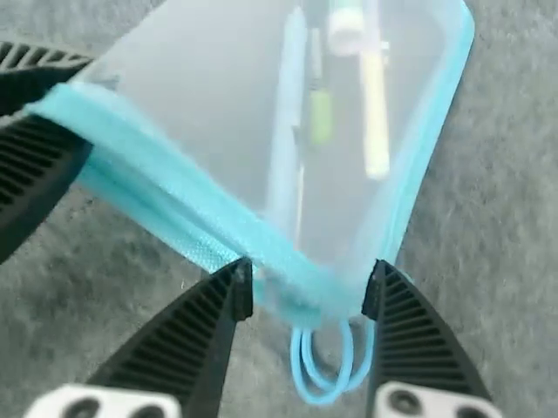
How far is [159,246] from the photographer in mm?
231

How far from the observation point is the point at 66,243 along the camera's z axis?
22.7cm

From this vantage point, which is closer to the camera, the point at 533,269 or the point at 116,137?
the point at 116,137

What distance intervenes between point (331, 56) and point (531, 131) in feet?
0.448

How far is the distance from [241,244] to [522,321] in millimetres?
203

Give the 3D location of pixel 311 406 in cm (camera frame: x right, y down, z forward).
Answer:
(1.4, 11.5, 23.0)

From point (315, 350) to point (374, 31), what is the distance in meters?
0.196

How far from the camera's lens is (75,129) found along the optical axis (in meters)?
0.135

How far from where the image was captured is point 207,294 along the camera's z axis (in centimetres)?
10.9

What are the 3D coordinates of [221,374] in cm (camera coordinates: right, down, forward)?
(-1.6, 4.2, 10.0)

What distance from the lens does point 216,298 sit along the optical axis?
10.8 cm

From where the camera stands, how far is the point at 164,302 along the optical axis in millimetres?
230

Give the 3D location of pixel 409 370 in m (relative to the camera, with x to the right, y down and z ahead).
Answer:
(0.025, 0.034, 0.082)

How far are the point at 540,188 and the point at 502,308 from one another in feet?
0.262

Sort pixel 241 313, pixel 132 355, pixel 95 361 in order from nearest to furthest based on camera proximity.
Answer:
pixel 132 355 → pixel 241 313 → pixel 95 361

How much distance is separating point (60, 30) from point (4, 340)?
175 millimetres

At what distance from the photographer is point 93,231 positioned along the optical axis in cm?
22.9

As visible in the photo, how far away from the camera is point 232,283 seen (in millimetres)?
114

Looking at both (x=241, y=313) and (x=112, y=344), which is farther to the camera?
(x=112, y=344)

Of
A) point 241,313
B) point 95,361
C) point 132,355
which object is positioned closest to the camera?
point 132,355

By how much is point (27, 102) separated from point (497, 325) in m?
0.265

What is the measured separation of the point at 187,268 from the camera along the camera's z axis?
23.2 cm
